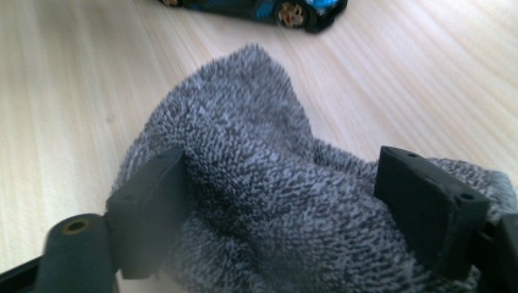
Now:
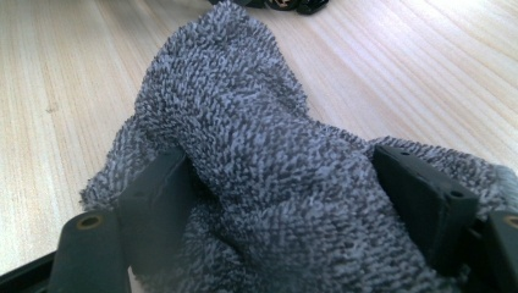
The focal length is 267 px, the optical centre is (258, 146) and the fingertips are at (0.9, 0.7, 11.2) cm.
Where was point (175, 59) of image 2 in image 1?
[207, 82]
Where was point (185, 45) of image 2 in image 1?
[216, 74]
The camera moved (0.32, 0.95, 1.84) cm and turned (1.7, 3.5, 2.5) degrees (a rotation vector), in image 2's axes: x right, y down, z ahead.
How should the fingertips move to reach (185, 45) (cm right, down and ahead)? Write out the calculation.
In image 1: (216, 74)
Lens distortion: small
With the camera's turn undone = (216, 74) rotated by (-1.7, -3.5, -2.5) degrees = (197, 84)
Disparity in y = 84 - 45 = 39 px
Pixels from centre = 84 - 146 = -62 px
Depth = (focal length * move down - pixels from centre * move ahead) / disparity = (267 * 0.95 - (-62) * 1.84) / 39 = (253.65 - (-114.08)) / 39 = 367.73 / 39 = 9.4 cm
Right of the camera = (x - centre x) * depth / focal length = (185 - 258) * 9.4 / 267 = -2.6 cm
Down from the camera = (y - centre y) * depth / focal length = (45 - 146) * 9.4 / 267 = -3.6 cm
From the fingertips = (right, down, depth) - fingertips = (-2.6, -3.6, 9.4) - (0.9, 0.7, 11.2) = (-3.5, -4.3, -1.8) cm
Between the fingers? no
